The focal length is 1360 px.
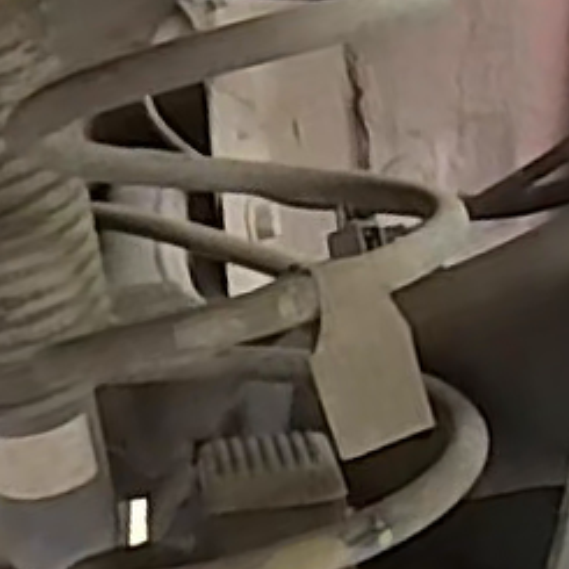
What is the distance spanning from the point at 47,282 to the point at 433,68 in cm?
39.9

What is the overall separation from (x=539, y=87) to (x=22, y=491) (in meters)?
0.429

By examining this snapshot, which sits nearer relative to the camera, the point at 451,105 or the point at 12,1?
the point at 12,1

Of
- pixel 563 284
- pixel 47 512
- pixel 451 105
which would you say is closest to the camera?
pixel 563 284

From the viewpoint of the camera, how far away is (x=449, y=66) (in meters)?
0.797

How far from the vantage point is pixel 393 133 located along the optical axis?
2.627 ft

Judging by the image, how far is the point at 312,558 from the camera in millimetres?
331

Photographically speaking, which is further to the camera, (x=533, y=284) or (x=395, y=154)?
(x=395, y=154)

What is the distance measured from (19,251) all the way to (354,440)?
0.547ft

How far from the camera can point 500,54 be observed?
795mm

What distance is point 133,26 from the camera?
648 mm

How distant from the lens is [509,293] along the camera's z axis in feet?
1.325

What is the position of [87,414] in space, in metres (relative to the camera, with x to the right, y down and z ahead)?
(-0.071, 0.047, 0.503)

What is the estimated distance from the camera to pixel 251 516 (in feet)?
1.198

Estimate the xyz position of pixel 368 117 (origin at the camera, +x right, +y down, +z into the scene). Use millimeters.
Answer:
(49, -98, 800)

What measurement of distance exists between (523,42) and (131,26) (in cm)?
25.7

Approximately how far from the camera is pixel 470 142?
0.804m

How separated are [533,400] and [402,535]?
0.081 m

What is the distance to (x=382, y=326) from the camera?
32.7 cm

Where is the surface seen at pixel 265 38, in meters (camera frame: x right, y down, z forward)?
(-0.004, -0.058, 0.325)

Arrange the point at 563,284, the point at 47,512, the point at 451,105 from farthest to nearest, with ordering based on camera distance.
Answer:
the point at 451,105 > the point at 47,512 > the point at 563,284

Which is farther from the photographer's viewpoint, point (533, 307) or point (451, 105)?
point (451, 105)
